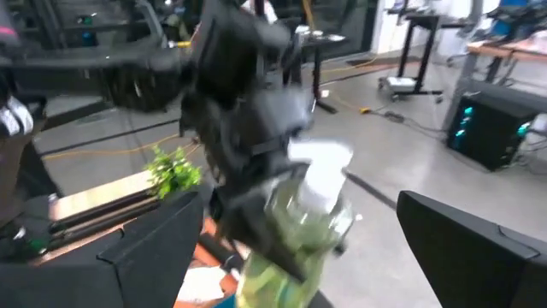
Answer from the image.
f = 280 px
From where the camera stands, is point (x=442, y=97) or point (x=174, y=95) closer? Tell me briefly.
I'd say point (x=174, y=95).
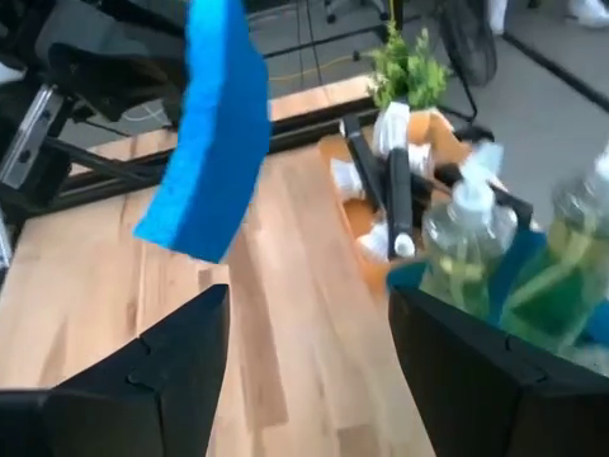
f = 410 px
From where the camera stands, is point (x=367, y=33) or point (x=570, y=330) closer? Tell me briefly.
I'd say point (x=570, y=330).
